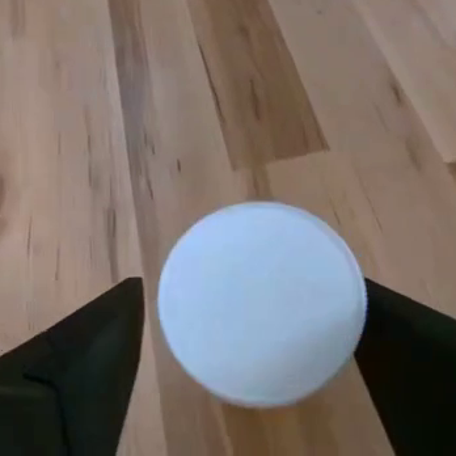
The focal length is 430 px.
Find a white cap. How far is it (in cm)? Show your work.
Location: (264, 303)
Edges: (189, 230), (333, 374)
Span in the image = sqrt((333 - 189)^2 + (374 - 230)^2) = 204 px
Actual span: about 4.4 cm
Distance from the camera = focal length * actual span / span in the image = 430 * 4.4 / 204 = 9.3 cm
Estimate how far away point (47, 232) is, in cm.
17.7
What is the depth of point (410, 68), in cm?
20.2
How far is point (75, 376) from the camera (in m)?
0.06
